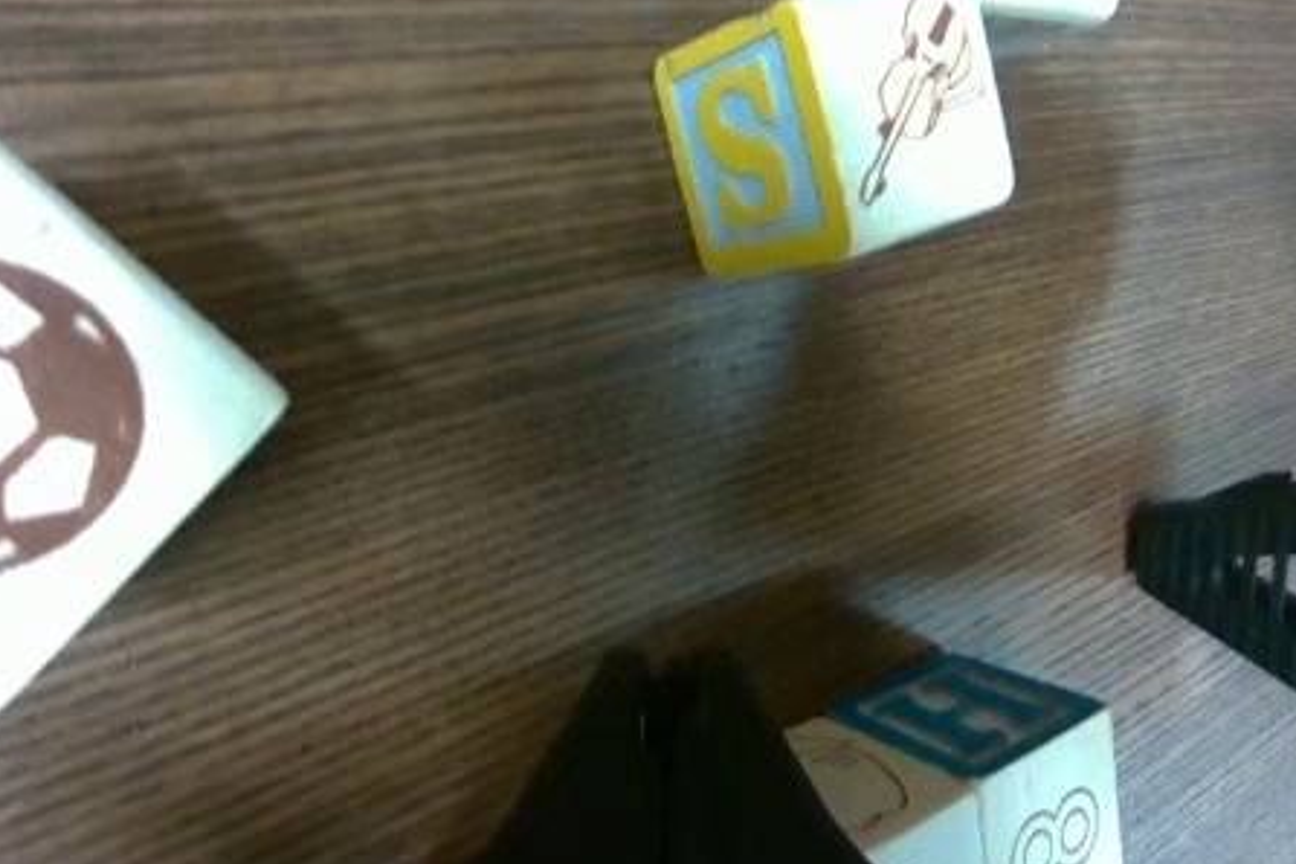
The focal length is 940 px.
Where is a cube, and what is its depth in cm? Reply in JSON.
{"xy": [830, 100], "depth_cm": 10.3}
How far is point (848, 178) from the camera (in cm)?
10.4
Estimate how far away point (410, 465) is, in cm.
10.8
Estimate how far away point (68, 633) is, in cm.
6.4
